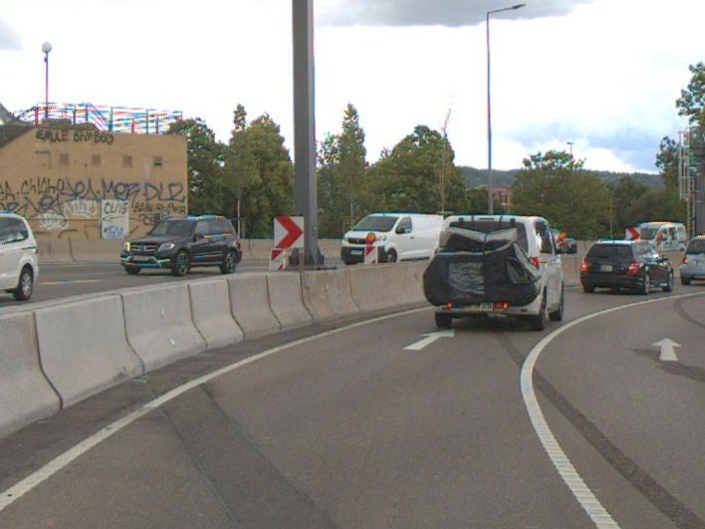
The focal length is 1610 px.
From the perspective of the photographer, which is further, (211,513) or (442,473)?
(442,473)

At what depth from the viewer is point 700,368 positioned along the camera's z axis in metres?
20.2

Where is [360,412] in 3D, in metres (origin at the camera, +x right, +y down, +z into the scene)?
(0.08, 1.26, 14.31)

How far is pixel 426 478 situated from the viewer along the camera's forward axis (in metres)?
10.5

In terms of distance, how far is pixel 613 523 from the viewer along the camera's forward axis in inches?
351

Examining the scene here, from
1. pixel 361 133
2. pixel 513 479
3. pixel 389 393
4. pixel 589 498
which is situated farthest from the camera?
pixel 361 133

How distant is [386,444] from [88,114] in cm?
4808

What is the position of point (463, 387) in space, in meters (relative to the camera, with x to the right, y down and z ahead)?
(1.17, 1.23, 16.95)

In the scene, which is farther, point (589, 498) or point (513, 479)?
point (513, 479)

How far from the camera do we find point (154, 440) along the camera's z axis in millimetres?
12303

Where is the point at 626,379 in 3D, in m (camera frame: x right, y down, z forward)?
(3.16, 1.26, 18.52)

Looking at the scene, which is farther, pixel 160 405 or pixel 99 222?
pixel 99 222

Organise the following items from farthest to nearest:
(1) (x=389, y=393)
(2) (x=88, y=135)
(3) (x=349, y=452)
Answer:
(2) (x=88, y=135) > (1) (x=389, y=393) > (3) (x=349, y=452)

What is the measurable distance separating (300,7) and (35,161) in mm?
29147

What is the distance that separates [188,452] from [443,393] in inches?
199

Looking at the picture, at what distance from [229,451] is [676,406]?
5668mm

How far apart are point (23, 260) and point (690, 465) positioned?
73.9 ft

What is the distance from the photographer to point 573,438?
12698mm

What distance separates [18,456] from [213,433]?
1.87m

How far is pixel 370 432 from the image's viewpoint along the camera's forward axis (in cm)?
1289

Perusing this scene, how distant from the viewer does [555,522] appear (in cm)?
891

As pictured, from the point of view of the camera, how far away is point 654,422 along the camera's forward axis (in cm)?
1405

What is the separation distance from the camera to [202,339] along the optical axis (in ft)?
68.1
